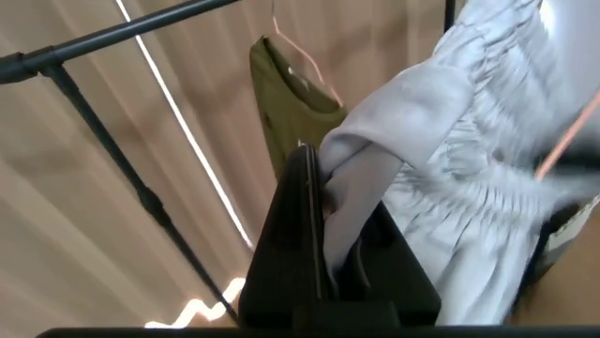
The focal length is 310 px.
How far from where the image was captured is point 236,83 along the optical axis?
28.90 inches

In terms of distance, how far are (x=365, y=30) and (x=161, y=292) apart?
104.0 cm

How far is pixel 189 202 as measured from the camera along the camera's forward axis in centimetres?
86.6

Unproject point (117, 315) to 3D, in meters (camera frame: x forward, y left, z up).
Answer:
(1.011, 0.608, -0.496)

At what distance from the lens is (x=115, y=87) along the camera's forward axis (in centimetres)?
63.9

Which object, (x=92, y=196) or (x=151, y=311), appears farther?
(x=151, y=311)

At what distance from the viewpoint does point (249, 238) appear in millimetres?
1037

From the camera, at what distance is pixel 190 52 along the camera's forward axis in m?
0.657

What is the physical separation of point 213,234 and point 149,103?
45.8 cm

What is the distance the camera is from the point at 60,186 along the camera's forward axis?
2.324 feet

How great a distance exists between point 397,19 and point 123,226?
3.059ft

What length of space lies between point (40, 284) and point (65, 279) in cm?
5.6

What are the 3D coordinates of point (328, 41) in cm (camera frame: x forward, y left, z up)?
(76.9, -7.7, 32.2)

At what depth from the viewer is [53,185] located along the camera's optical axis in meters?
0.701

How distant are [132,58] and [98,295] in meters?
0.748

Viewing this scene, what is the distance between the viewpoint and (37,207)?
28.09 inches

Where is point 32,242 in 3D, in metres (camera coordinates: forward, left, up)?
(0.757, 0.671, -0.186)

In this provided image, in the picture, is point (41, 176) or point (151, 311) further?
point (151, 311)

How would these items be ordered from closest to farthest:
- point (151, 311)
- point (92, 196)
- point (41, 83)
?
point (41, 83) → point (92, 196) → point (151, 311)

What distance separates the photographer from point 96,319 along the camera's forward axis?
3.248 ft

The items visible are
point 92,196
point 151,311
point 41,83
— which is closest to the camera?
point 41,83

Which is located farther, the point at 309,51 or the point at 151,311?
the point at 151,311

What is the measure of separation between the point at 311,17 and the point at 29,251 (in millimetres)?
920
